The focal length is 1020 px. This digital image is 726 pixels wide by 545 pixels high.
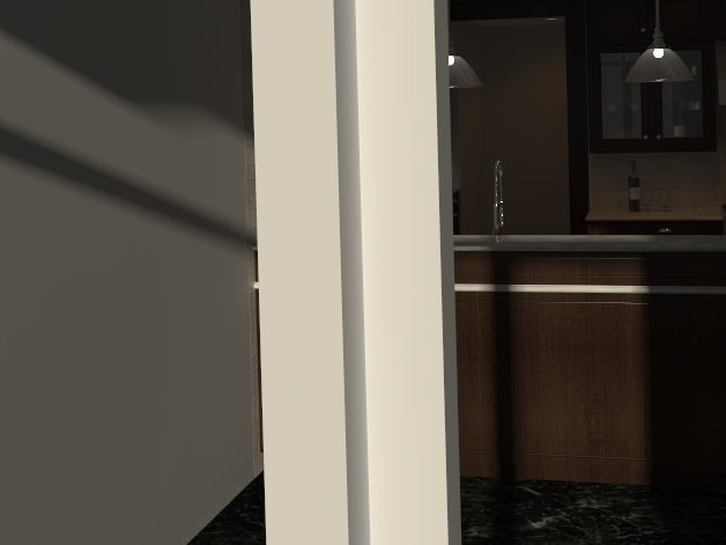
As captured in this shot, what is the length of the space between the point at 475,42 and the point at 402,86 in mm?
10357

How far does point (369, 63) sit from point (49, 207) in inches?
105

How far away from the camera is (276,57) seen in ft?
2.44

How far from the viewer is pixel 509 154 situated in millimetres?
11324

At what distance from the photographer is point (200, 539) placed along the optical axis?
4.38 metres

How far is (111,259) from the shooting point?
3.66m

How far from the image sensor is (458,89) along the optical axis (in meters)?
9.81

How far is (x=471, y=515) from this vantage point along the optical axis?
14.7ft

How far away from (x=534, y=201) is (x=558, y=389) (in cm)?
688

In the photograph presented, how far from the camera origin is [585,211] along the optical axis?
7.72 m

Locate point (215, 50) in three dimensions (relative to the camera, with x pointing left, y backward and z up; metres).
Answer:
(0.65, -4.42, 0.97)

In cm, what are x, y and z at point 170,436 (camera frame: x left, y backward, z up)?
(74, -416, -62)

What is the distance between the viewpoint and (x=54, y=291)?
3.33 metres

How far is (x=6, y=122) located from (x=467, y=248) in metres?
2.23

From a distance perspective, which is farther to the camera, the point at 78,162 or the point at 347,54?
the point at 78,162

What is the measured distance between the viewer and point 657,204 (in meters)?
7.58

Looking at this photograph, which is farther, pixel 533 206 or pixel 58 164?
pixel 533 206

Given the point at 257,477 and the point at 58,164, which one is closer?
the point at 58,164

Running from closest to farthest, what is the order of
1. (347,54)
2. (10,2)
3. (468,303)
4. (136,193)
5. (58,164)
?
(347,54), (10,2), (58,164), (136,193), (468,303)

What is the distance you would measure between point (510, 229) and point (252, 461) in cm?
695

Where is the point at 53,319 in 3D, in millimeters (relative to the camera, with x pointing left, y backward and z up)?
(967, -3337, -140)

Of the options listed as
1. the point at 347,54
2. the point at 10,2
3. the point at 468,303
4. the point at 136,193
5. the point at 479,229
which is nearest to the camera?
the point at 347,54

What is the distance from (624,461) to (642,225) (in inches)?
110
